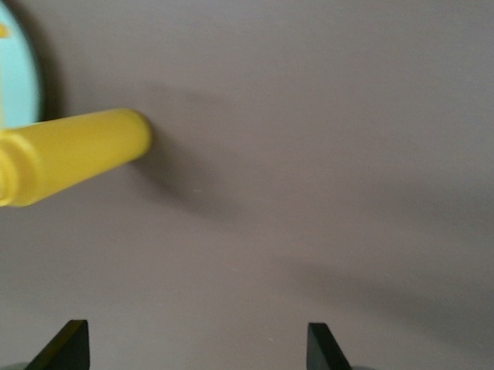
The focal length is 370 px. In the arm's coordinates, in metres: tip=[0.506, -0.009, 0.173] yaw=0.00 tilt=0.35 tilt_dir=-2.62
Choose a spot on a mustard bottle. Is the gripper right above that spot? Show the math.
Mustard bottle: pixel (51, 167)
Going straight down, the gripper lands at: (271, 209)
Offset right in the picture ≈ -0.112 m
Offset up in the picture ≈ 0.057 m
Picture right, in the arm's axes = (cos(yaw), sin(yaw)) = (cos(0.00), sin(0.00)) = (1.000, 0.000)
Picture up, in the arm's axes = (-sin(yaw), cos(yaw)) = (0.000, 1.000)
Move = offset right * picture right + offset up * picture up = -0.112 * (1.000, 0.000) + 0.057 * (0.000, 1.000) = (-0.112, 0.057) m
Goal = tip + move = (0.506, -0.009) + (-0.112, 0.057) = (0.394, 0.048) m
Distance to move = sqrt((-0.112)^2 + 0.057^2) = 0.126 m
Lined up (within 0.02 m)? 0.126 >= 0.02, so no
